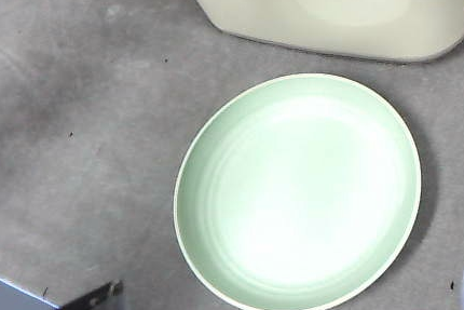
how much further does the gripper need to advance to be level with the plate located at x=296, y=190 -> Approx. 257 mm.
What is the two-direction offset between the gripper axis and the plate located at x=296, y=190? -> Left by 1 mm, down by 64 mm.
